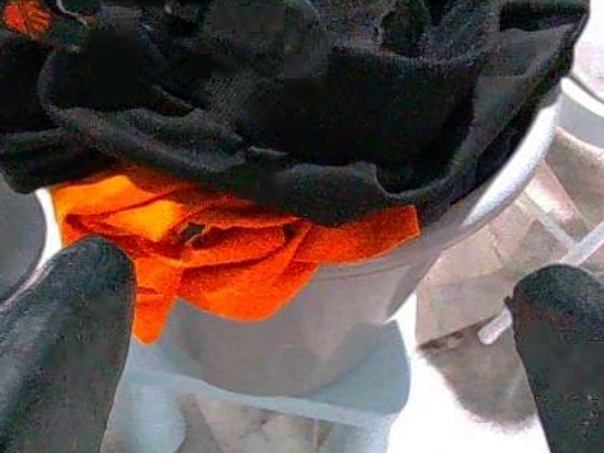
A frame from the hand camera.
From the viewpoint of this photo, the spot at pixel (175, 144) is 23.9 centimetres away.
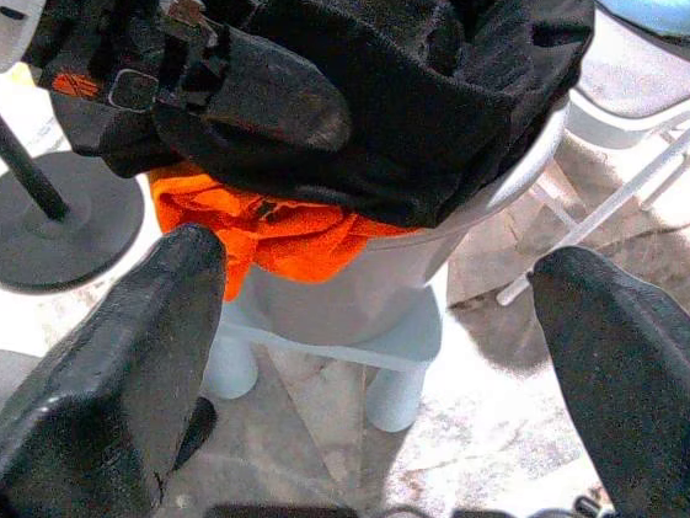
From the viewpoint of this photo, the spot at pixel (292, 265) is 26.6 centimetres away.
